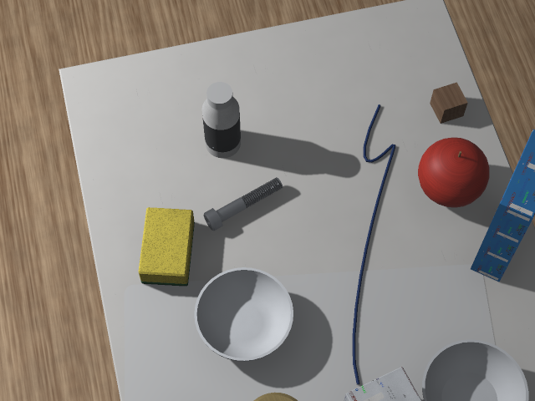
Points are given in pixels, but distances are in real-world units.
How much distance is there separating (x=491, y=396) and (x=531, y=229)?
0.218m

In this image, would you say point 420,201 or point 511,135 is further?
point 511,135

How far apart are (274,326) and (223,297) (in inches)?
2.67

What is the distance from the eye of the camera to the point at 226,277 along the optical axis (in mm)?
1190

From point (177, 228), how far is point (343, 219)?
202 mm

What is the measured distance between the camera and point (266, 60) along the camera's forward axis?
135.8 centimetres

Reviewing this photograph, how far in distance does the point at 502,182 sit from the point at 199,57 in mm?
421

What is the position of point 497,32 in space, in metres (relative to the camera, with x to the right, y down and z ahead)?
(0.522, -0.382, 2.355)

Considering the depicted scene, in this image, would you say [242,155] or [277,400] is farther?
[242,155]

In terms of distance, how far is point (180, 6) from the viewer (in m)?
2.385

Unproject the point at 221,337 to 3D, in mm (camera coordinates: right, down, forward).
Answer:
(-53, 155, 1180)

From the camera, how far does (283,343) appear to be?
1.182m

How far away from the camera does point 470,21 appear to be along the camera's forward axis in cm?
236.9

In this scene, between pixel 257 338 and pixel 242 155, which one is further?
pixel 242 155

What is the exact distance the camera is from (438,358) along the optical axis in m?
1.145

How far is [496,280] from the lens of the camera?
47.83 inches

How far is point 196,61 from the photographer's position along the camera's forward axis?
135.7 centimetres
